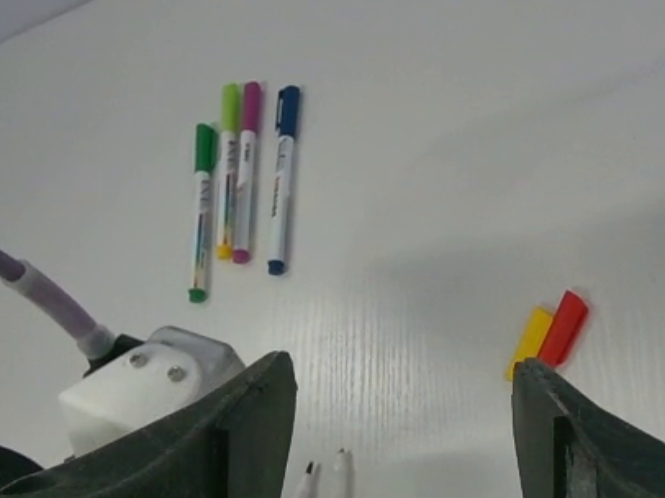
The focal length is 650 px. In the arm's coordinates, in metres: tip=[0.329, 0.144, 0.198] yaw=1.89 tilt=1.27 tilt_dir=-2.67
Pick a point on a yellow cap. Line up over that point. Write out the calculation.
Yellow cap: at (531, 339)
Spot straight below the gripper: (589, 448)
Gap right in the picture ≈ -0.023 m
Gap up in the picture ≈ 0.054 m
Picture right, in the arm's axes = (cos(yaw), sin(yaw)) = (cos(1.89), sin(1.89)) = (-0.314, 0.949)
Picture up, in the arm's axes = (-sin(yaw), cos(yaw)) = (-0.949, -0.314)
Move = gap right × picture right + gap up × picture up = -0.023 × (-0.314, 0.949) + 0.054 × (-0.949, -0.314) = (-0.044, -0.039) m
New position = tip + move = (0.329, 0.144) + (-0.044, -0.039) = (0.285, 0.105) m
Length of the move = √((-0.044)² + (-0.039)²) = 0.059 m
Already lined up (within 0.02 m)? 0.059 ≥ 0.02, so no
